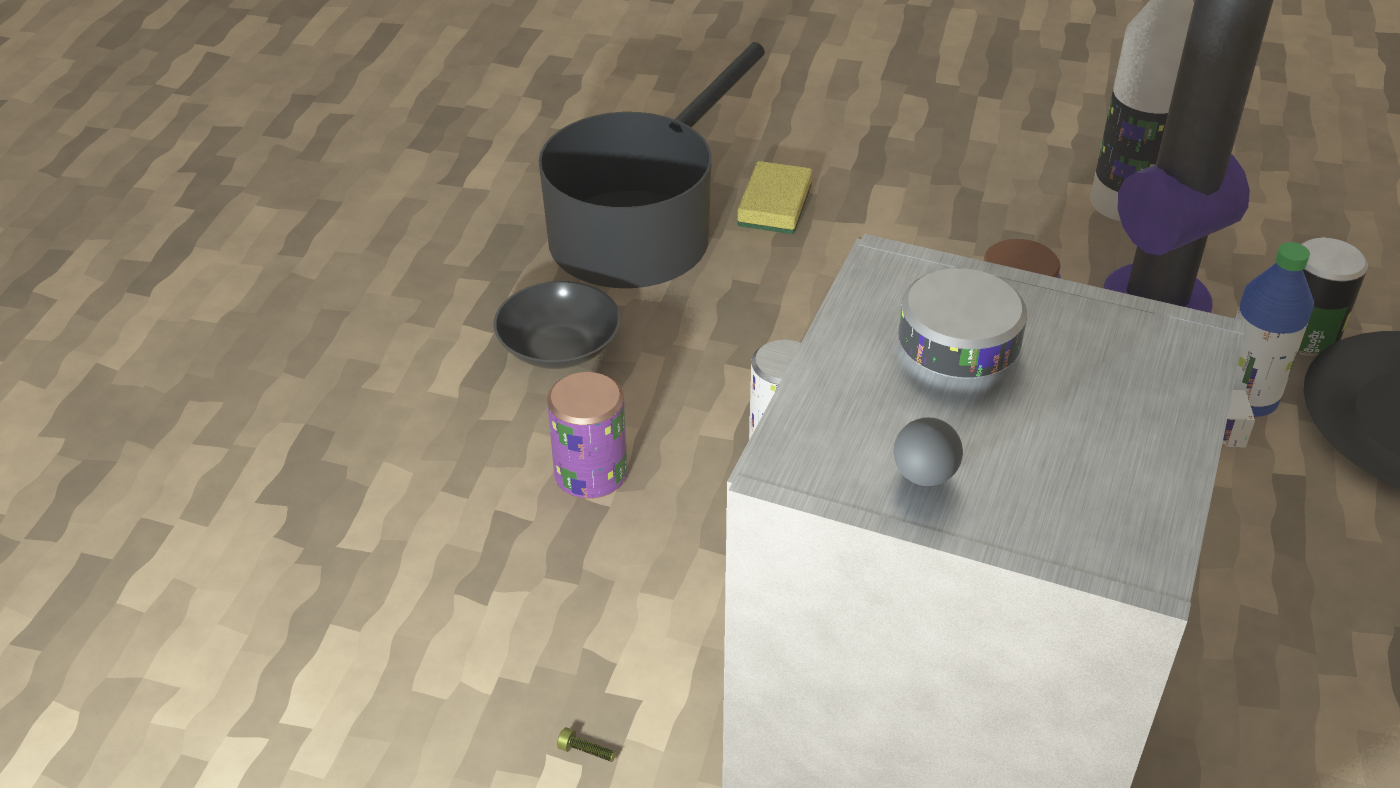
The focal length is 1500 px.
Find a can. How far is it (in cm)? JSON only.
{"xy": [962, 323], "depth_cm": 100.7}
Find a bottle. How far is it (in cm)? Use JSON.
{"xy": [1273, 327], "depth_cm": 150.1}
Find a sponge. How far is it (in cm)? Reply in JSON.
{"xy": [774, 197], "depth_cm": 183.2}
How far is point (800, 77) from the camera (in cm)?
208.7
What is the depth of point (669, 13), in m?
2.221
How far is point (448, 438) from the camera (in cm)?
155.9
